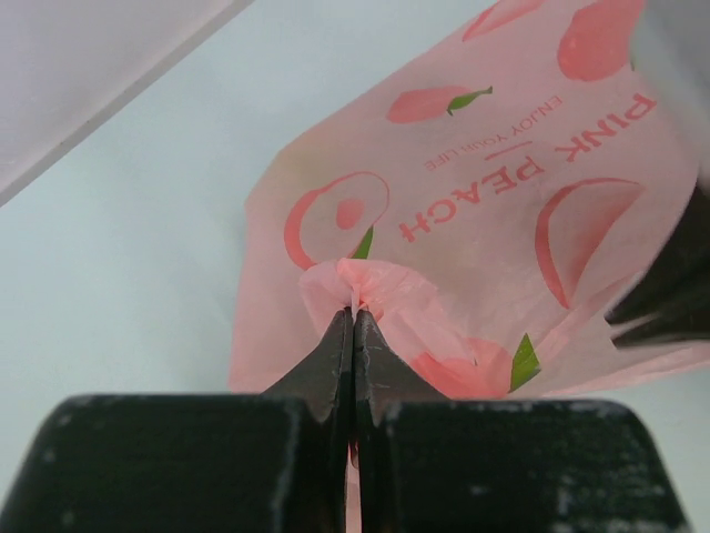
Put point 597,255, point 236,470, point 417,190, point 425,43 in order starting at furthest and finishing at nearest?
1. point 425,43
2. point 417,190
3. point 597,255
4. point 236,470

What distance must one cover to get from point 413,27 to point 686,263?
382 mm

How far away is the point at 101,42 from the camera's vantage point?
43.9cm

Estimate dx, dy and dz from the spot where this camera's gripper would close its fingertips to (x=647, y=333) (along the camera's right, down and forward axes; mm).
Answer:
(114, 10, 17)

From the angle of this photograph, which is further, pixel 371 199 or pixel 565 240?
pixel 371 199

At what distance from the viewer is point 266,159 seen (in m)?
0.429

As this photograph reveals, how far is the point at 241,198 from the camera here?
424 mm

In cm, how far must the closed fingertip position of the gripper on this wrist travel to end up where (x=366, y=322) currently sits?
2.1

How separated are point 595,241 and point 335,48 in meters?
0.312

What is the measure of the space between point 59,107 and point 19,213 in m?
0.124

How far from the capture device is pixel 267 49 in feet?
1.512

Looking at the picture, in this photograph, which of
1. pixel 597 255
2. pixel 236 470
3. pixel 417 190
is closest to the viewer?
pixel 236 470

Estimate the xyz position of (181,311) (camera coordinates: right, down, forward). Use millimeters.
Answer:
(-168, 45, 406)

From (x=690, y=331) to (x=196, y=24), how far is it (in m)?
0.536

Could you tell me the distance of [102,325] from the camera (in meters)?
0.418

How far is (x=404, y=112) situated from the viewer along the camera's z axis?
40.7 cm

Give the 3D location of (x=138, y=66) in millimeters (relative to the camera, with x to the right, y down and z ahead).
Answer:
(-247, -219, 480)

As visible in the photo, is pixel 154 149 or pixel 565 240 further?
pixel 154 149

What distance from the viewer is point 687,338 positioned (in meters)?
0.147

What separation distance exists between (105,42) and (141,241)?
0.208 metres

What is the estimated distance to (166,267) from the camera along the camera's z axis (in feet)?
1.380

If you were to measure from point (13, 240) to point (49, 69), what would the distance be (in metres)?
0.183

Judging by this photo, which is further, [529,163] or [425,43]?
[425,43]

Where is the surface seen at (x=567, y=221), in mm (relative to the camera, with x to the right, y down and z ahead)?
(165, -33, 342)

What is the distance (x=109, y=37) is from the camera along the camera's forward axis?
1.443 ft

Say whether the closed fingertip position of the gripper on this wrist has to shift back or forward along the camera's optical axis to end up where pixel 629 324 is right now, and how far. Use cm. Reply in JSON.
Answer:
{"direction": "forward", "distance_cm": 2.6}

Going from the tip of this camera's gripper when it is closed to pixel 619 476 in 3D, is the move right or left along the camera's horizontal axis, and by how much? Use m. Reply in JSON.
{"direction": "right", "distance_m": 0.020}
